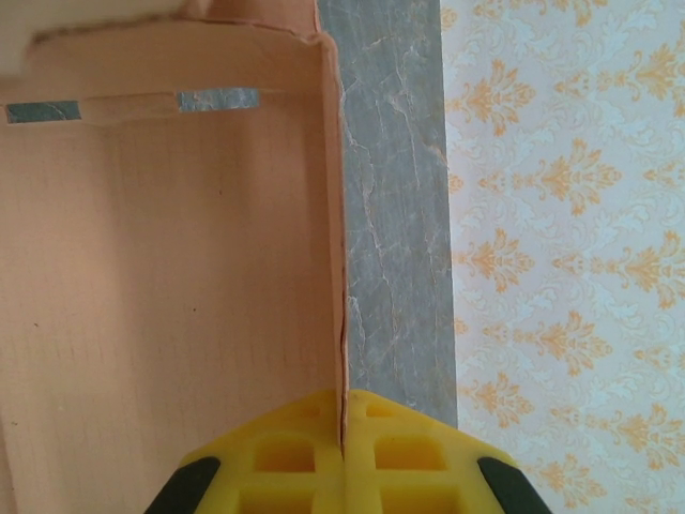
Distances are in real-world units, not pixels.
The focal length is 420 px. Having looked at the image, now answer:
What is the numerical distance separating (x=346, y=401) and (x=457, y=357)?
381 millimetres

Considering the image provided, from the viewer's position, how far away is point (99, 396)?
0.121 m

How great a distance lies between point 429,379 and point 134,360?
0.283 meters

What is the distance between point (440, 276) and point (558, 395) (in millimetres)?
160

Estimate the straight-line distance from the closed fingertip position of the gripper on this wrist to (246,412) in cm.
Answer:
4.2

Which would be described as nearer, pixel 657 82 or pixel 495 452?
pixel 495 452

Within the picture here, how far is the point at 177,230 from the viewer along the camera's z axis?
0.371 feet

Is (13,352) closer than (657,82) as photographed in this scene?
Yes

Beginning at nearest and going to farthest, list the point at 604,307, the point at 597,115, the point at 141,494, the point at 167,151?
the point at 167,151 < the point at 141,494 < the point at 597,115 < the point at 604,307

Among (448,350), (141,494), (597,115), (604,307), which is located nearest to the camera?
(141,494)

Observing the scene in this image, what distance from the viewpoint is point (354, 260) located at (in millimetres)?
259

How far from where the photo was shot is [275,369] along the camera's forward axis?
0.119m

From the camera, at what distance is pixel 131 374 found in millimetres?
122

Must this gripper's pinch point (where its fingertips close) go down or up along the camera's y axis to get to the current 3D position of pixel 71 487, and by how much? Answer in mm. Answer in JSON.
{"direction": "down", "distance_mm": 34}

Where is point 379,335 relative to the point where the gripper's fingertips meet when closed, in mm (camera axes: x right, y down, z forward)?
(22, 21, 194)

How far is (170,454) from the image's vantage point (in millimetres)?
125

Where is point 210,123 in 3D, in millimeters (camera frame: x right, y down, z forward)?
(-33, -31, 101)

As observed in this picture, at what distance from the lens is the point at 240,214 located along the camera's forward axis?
0.362ft

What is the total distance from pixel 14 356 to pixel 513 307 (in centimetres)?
36.8

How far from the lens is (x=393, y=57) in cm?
28.3

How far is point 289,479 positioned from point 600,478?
43.4cm

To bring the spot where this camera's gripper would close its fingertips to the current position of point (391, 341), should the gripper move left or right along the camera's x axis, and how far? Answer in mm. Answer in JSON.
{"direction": "right", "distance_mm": 31}

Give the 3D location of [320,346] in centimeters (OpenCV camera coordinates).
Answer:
(-0.7, 2.5, 11.5)

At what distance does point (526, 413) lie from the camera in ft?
1.325

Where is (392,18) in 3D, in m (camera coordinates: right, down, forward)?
(0.030, -0.157, 0.279)

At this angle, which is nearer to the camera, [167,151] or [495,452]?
[495,452]

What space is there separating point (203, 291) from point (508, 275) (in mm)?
325
